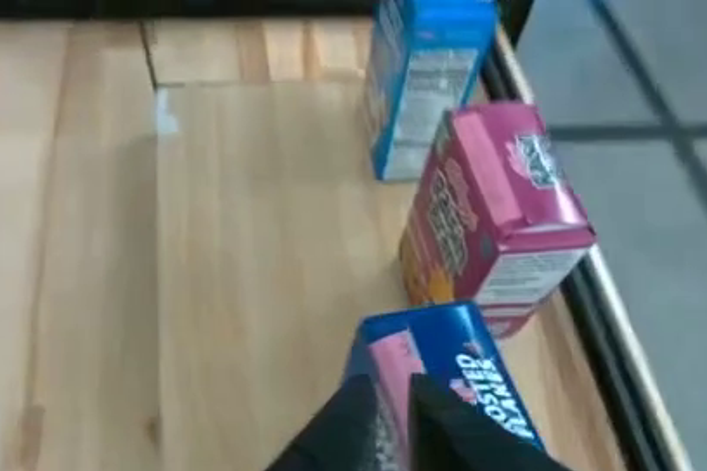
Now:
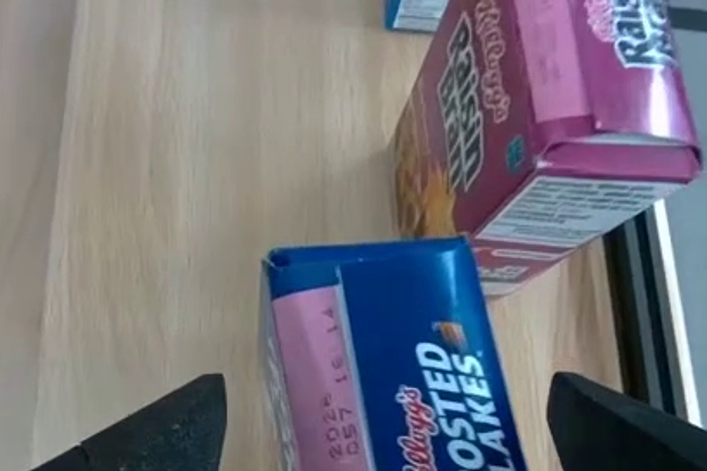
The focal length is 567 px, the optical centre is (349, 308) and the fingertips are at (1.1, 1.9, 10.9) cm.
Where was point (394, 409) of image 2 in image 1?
[451, 392]
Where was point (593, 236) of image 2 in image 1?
[547, 291]
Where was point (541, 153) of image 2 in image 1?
[501, 242]
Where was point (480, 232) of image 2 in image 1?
[475, 298]
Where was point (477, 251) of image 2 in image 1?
[477, 308]
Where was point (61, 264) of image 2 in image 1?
[170, 375]
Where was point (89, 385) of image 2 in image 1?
[199, 464]
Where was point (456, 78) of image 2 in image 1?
[440, 209]
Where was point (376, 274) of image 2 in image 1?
[427, 321]
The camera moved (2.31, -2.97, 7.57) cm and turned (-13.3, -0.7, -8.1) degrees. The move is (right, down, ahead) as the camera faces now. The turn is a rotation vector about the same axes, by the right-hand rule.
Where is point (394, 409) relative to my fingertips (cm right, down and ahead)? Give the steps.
Match in image 1: (451, 392)
Lens distortion: small
Without the rotation = (451, 392) rotated by (13.3, 0.7, 8.1) degrees = (454, 274)
Parallax in y = 274 - 409 = -135 px
Pixels from centre = 274 - 308 = -34 px
Depth = (focal length * move down - pixels from centre * move ahead) / parallax = (567 * (-2.97) - (-34) * 7.57) / (-135) = (-1683.99 - (-257.38)) / (-135) = -1426.61 / (-135) = 10.6 cm
Right of the camera = (x - centre x) * depth / focal length = (394 - 349) * 10.6 / 567 = 0.8 cm
Down from the camera = (y - centre y) * depth / focal length = (409 - 308) * 10.6 / 567 = 1.9 cm
From the fingertips = (right, down, depth) - fingertips = (0.8, 1.9, 10.6) - (1.1, 1.9, 10.9) = (-0.3, 0.0, -0.3) cm
Between the fingers? yes
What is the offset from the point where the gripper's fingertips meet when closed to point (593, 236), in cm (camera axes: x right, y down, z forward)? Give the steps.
Match in image 1: (547, 291)
Lens distortion: small
Without the rotation = (547, 291) rotated by (13.3, 0.7, 8.1) degrees = (571, 186)
Parallax in y = 186 - 236 = -50 px
Pixels from centre = 186 - 308 = -122 px
Depth = (focal length * move down - pixels from centre * move ahead) / parallax = (567 * (-2.97) - (-122) * 7.57) / (-50) = (-1683.99 - (-923.54)) / (-50) = -760.45 / (-50) = 15.2 cm
Right of the camera = (x - centre x) * depth / focal length = (593 - 349) * 15.2 / 567 = 6.5 cm
Down from the camera = (y - centre y) * depth / focal length = (236 - 308) * 15.2 / 567 = -1.9 cm
From the fingertips = (right, down, depth) - fingertips = (6.5, -1.9, 15.2) - (1.1, 1.9, 10.9) = (5.4, -3.8, 4.3) cm
Between the fingers? no
